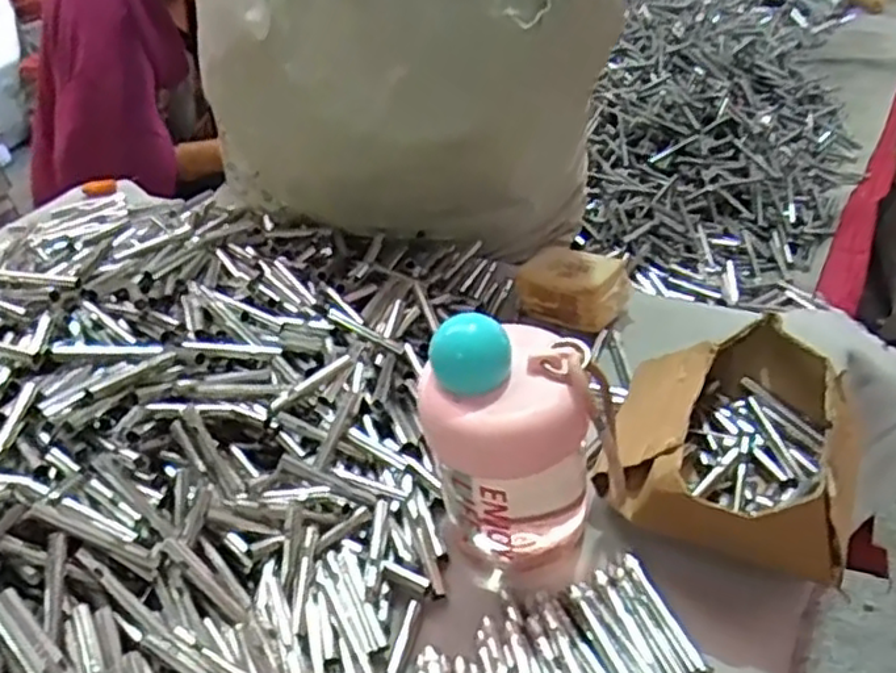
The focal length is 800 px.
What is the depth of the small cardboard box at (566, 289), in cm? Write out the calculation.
Edge pixels: (516, 274), (629, 299)
True size ≈ 9.6 cm
Size in the image = √((629 - 516)² + (299 - 274)²) = 116 px
Depth = focal length × true size / size in the image = 800 × 9.6 / 116 = 66.2 cm
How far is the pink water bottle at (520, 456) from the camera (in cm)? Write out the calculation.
Edge pixels: (517, 323), (517, 570)
True size ≈ 13.8 cm
Size in the image = 570 - 323 = 247 px
Depth = focal length × true size / size in the image = 800 × 13.8 / 247 = 44.7 cm
